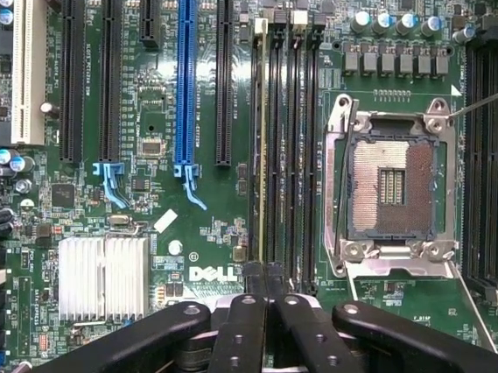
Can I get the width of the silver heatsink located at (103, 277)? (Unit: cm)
About 4 centimetres, judging by the image.
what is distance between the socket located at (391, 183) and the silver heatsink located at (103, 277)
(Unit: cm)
It comes to 16 centimetres.
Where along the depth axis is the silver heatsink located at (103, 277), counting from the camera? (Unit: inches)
About 7 inches from the camera.
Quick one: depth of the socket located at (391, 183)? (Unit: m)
It's about 0.20 metres away.
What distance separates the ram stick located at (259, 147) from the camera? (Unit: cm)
19 centimetres from the camera.
